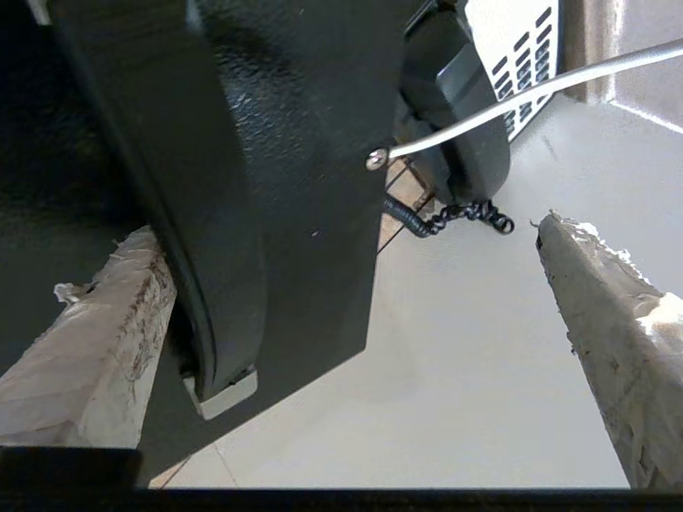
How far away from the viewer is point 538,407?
1.229ft

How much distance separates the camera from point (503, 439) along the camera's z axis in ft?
1.24

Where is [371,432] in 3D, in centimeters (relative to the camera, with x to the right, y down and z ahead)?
(2.7, 16.4, 42.7)

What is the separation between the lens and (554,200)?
416 millimetres

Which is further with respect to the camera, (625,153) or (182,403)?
(625,153)

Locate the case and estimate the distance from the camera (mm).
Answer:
(269,142), 119 mm

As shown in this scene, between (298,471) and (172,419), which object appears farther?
(298,471)

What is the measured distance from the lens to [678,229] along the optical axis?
1.197ft

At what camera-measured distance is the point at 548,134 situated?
1.439 ft

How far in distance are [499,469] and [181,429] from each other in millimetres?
287

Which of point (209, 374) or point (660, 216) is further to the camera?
point (660, 216)

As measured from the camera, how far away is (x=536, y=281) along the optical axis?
15.87 inches

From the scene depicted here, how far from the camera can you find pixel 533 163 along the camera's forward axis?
0.44 m

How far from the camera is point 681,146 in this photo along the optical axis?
1.247 feet

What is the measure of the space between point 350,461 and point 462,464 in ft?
0.34

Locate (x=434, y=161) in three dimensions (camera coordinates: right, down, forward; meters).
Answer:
(0.067, -0.069, 0.338)

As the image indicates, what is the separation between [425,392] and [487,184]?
0.627 feet

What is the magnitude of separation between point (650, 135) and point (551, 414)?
9.72 inches
